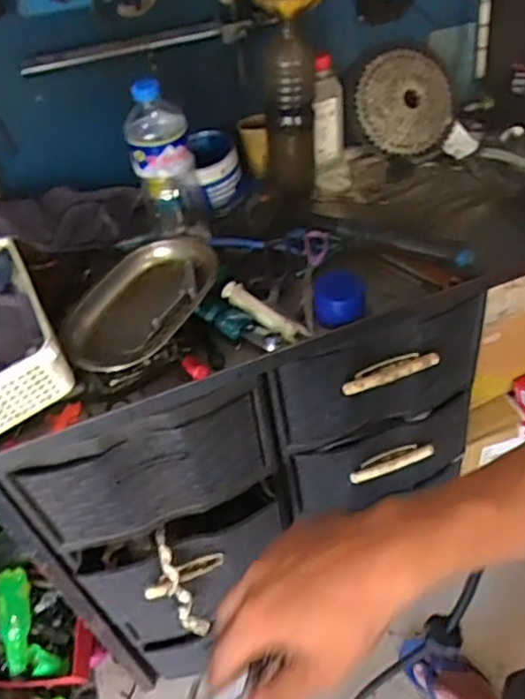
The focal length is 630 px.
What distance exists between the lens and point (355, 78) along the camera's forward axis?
3.219ft

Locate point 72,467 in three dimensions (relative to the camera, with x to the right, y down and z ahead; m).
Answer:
(-0.226, 0.140, 0.759)

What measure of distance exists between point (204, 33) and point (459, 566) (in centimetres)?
76.7

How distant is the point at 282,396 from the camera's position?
2.827ft

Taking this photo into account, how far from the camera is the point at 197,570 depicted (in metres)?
0.932

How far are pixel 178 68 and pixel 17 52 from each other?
0.772 ft

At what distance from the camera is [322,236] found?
88.8cm

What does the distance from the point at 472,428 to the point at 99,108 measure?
814mm

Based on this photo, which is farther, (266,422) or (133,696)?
(133,696)

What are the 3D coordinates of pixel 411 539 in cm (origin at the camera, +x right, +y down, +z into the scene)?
(8.6, 10.9, 36.5)

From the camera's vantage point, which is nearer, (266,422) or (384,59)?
(266,422)

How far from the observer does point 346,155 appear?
3.423 ft

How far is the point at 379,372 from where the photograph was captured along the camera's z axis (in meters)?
0.861

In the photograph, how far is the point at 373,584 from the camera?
0.357m

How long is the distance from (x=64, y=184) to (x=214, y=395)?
0.421m

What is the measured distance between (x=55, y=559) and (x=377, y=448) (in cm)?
49.8

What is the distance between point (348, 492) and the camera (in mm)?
1028

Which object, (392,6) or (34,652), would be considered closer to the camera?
(392,6)

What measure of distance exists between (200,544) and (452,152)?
746 mm

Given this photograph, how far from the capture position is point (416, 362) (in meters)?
0.860

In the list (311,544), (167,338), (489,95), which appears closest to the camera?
(311,544)

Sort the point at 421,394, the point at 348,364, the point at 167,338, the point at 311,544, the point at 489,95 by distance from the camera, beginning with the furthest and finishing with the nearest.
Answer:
1. the point at 489,95
2. the point at 421,394
3. the point at 348,364
4. the point at 167,338
5. the point at 311,544

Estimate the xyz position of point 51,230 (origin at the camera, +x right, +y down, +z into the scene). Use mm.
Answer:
(-302, -171, 898)
